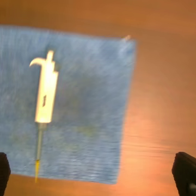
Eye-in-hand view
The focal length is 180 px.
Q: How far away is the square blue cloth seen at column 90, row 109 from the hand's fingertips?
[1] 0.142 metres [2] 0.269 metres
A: 2
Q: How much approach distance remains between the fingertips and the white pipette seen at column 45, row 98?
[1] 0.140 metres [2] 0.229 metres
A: 2
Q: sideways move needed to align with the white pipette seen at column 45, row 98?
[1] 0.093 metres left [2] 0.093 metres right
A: 1
